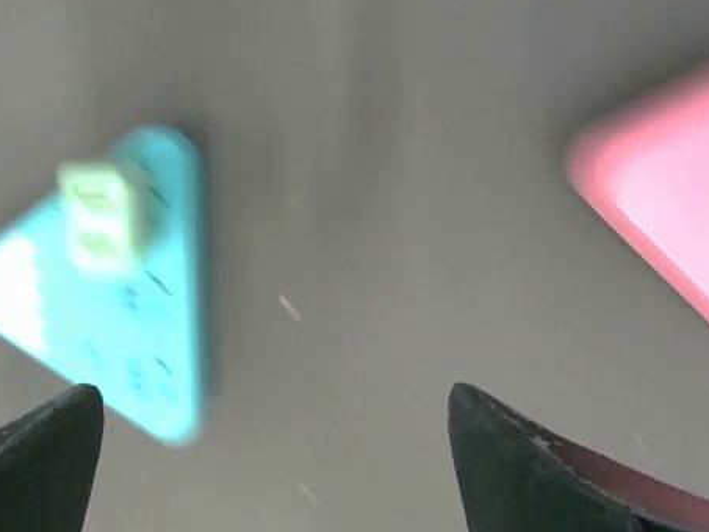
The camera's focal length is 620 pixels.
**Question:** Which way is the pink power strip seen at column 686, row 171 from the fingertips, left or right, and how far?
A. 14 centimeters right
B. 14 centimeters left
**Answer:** A

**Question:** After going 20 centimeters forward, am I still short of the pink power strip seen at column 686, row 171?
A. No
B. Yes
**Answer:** A

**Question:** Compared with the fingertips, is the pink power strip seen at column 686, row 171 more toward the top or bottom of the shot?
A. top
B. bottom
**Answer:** A

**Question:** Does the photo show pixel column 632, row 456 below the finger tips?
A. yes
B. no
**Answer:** A

